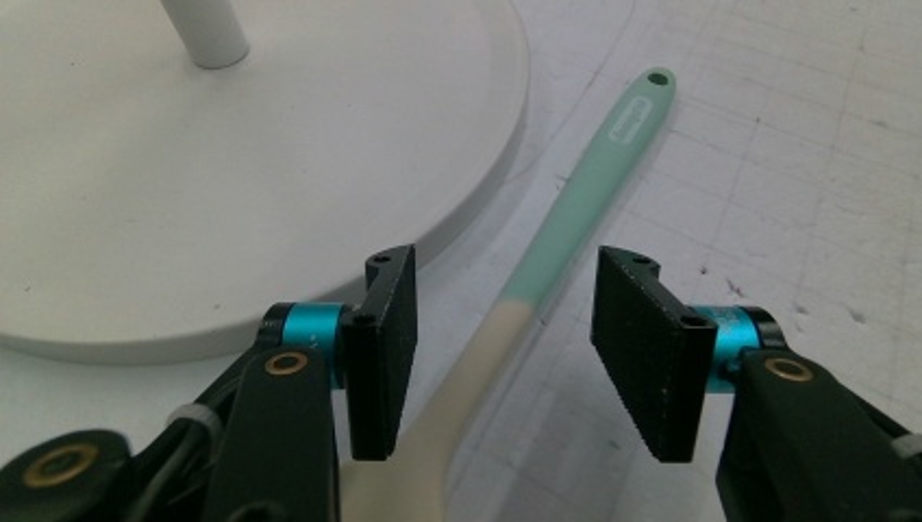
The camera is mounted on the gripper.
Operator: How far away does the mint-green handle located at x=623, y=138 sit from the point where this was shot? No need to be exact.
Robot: 15 centimetres
